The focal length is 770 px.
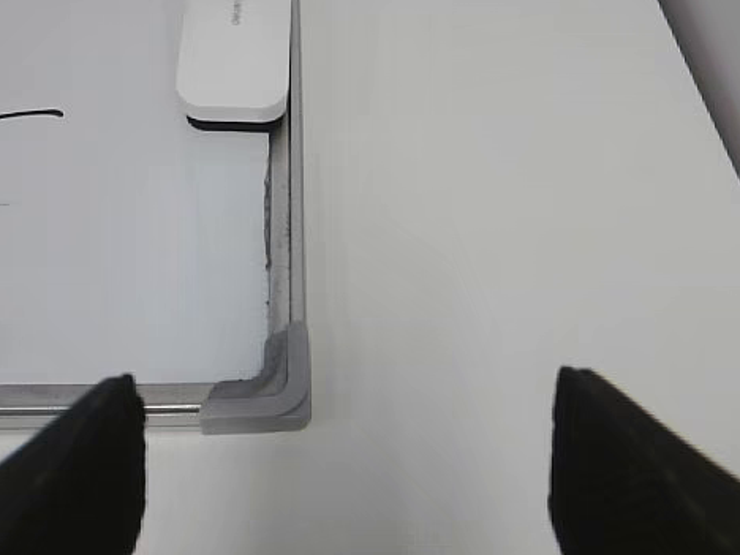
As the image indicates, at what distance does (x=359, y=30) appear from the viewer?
50.4 centimetres

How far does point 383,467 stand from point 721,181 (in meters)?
0.267

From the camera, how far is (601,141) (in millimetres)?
465

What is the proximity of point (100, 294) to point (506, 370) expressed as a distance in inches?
7.77

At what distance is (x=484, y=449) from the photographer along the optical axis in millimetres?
349

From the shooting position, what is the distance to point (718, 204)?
44.4 cm

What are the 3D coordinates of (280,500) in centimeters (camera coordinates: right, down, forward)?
(-3.8, 9.4, 32.8)

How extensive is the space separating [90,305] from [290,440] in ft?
0.378

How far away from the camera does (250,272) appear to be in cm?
38.5

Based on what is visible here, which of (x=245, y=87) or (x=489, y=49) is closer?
(x=245, y=87)

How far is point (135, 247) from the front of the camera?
0.386 metres

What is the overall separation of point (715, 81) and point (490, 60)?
0.476ft

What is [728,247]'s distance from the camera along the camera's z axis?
427mm

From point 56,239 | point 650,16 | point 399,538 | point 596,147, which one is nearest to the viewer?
point 399,538

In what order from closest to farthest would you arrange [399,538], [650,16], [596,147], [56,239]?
1. [399,538]
2. [56,239]
3. [596,147]
4. [650,16]

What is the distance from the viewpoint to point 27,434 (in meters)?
0.334

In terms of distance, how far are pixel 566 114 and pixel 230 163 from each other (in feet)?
0.680

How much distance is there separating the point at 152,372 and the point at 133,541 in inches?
9.58

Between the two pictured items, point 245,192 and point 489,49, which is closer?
point 245,192

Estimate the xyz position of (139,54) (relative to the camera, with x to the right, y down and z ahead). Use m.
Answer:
(-0.139, -0.135, 0.466)

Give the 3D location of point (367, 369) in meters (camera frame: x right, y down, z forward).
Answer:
(-0.001, 0.043, 0.366)

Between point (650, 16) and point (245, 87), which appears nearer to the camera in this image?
point (245, 87)

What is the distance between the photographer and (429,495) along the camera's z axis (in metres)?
0.335
